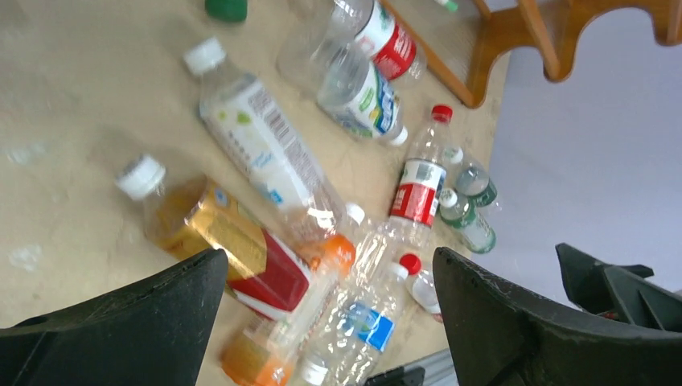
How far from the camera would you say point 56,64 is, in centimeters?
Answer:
22.8 centimeters
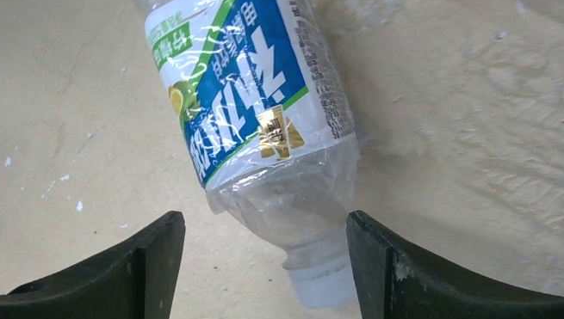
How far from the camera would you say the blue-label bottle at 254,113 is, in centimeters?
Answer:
12.9 centimeters
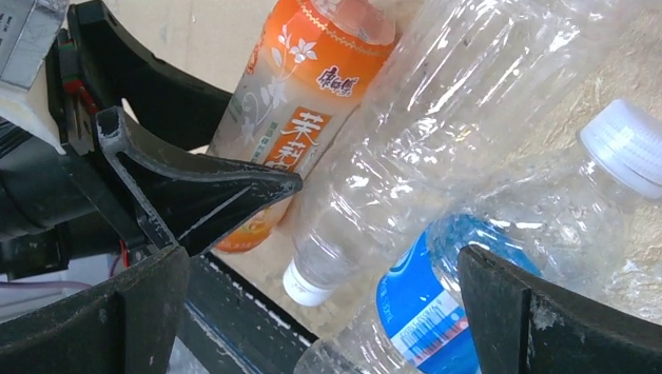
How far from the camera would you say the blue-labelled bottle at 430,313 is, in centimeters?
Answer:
16.8 centimeters
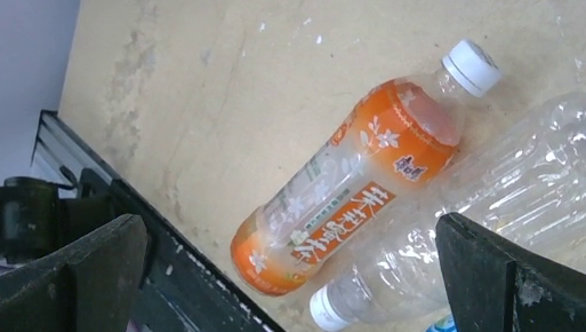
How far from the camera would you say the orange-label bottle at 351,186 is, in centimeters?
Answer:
29.5 centimeters
